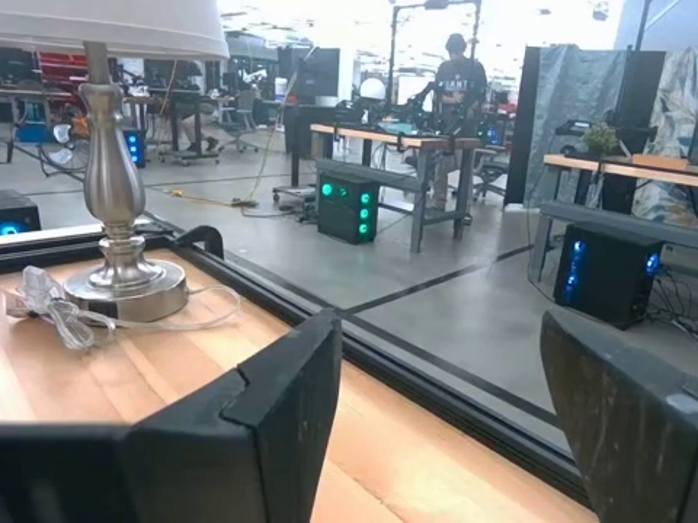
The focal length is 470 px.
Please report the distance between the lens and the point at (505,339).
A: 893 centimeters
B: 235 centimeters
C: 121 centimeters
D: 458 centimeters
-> B
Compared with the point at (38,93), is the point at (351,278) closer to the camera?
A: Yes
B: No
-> A
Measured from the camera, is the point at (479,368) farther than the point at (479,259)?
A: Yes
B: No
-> B
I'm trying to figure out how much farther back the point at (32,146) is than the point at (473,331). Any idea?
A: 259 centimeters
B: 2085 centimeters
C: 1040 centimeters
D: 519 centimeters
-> A
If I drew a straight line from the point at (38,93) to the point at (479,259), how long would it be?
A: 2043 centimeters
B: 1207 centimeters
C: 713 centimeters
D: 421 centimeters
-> D
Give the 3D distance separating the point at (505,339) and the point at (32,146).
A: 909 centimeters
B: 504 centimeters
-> B
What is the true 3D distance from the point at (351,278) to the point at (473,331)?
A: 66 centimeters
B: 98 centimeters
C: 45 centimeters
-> B
